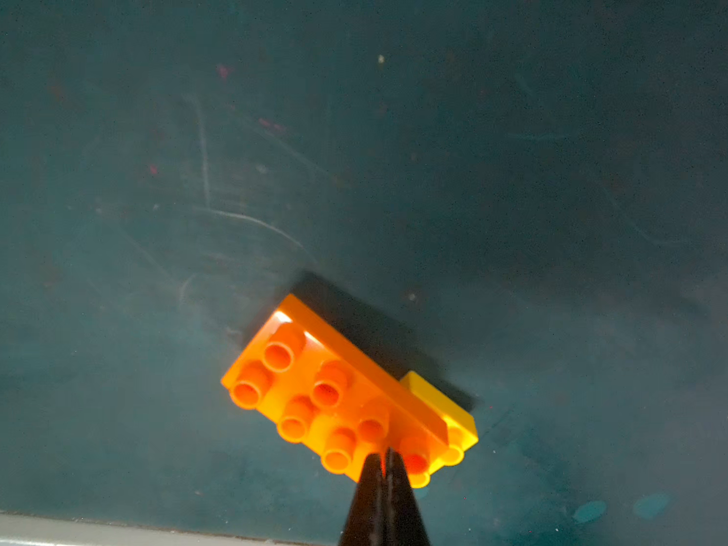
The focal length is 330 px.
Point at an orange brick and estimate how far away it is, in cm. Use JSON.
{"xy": [301, 375], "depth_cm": 9.0}
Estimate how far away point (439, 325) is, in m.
0.11
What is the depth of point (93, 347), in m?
0.11
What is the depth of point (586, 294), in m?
0.10
